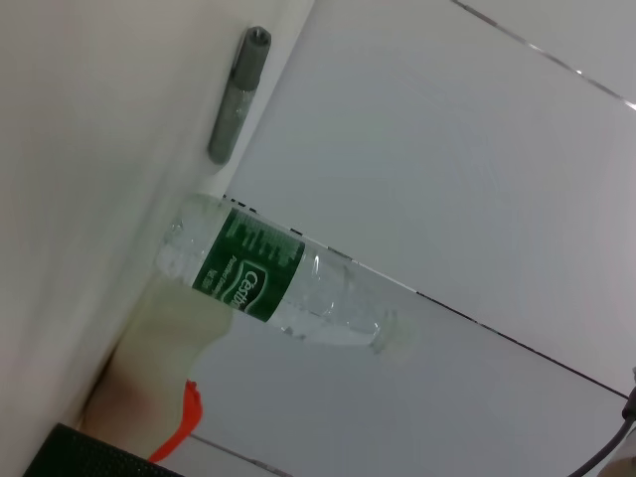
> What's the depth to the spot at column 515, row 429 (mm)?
Approximately 849 millimetres.
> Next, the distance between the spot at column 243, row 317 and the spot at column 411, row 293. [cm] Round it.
Approximately 32 centimetres.
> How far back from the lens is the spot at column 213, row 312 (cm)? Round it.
Approximately 40 centimetres.
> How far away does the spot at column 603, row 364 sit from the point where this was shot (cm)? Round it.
Approximately 100 centimetres.
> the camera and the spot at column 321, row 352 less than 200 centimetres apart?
Yes.
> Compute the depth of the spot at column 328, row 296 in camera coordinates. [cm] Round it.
Approximately 38 centimetres.
